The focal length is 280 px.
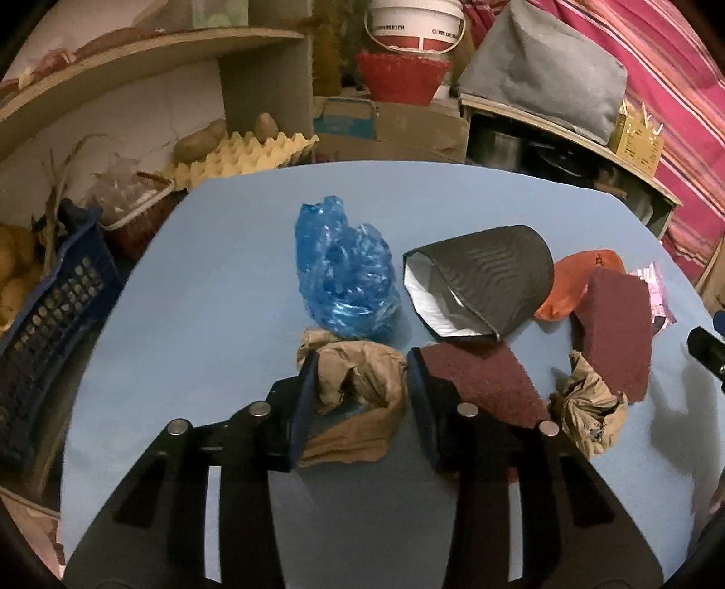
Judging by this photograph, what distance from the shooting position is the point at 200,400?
125mm

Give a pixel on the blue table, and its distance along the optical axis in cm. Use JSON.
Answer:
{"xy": [217, 280], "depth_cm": 18.6}

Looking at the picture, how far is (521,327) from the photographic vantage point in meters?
0.16

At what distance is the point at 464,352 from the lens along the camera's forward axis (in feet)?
0.45

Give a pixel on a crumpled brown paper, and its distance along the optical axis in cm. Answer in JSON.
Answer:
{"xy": [358, 394], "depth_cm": 10.2}

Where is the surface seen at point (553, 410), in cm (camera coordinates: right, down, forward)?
(10.7, 6.8, 11.8)

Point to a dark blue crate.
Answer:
(50,307)

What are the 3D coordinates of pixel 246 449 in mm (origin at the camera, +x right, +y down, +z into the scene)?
(-28, 39, 55)

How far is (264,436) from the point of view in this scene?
0.211 feet

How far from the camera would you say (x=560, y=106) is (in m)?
0.50

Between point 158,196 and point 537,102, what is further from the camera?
point 537,102

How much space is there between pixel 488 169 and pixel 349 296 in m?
0.31

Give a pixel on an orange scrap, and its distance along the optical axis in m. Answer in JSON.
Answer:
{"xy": [576, 280], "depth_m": 0.148}

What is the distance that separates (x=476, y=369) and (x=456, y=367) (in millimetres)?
11

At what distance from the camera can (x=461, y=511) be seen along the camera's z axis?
0.132 ft

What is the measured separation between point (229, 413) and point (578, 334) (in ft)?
0.75

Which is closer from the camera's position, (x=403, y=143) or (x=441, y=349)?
(x=441, y=349)

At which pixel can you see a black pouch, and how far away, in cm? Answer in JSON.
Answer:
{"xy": [489, 276], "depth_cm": 12.2}

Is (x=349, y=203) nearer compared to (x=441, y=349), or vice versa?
(x=441, y=349)

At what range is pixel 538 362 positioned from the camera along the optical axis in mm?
142

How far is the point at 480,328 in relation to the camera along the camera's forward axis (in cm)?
12.1

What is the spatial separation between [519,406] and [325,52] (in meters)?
0.84

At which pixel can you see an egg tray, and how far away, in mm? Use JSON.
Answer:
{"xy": [244, 154], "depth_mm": 498}
